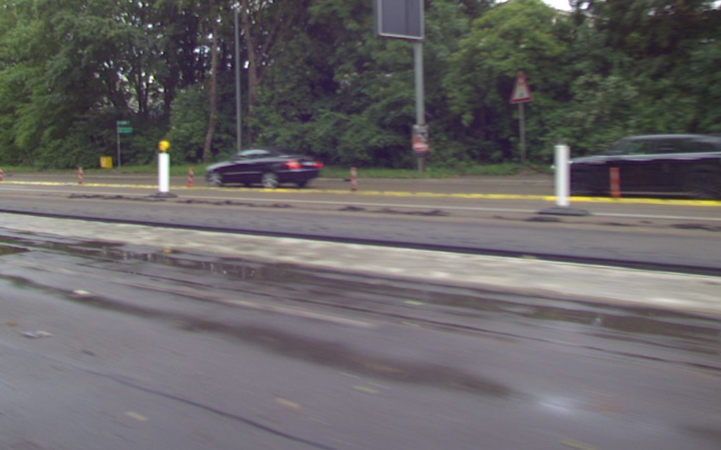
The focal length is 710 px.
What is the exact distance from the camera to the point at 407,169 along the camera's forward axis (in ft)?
92.2

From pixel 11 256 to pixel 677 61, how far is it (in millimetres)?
22964

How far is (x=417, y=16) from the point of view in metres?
25.5

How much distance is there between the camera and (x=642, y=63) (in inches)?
975

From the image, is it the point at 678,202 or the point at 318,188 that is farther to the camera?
the point at 318,188

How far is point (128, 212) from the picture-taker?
15.6 m

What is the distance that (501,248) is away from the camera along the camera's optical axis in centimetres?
948

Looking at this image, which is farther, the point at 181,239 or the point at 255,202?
the point at 255,202

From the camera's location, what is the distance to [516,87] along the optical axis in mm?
26486

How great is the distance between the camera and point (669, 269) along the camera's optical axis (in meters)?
8.17

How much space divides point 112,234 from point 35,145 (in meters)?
44.0

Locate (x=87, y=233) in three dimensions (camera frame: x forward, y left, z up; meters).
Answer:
(12.96, 5.08, -0.17)

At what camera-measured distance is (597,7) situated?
24.3 m

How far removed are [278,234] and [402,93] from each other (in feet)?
54.1

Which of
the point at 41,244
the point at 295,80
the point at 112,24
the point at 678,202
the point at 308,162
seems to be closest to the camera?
the point at 41,244

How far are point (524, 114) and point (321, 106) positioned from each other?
1052 centimetres

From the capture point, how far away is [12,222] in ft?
50.0

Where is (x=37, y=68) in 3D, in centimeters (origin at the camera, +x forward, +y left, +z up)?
(4667, 2231, 1040)

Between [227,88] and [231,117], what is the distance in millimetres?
1632

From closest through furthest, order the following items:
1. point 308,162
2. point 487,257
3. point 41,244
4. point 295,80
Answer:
point 487,257
point 41,244
point 308,162
point 295,80

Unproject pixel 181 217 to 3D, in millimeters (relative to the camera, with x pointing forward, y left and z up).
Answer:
(14190, 3625, 127)

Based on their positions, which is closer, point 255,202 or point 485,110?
point 255,202

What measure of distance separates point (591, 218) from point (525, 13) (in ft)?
50.7
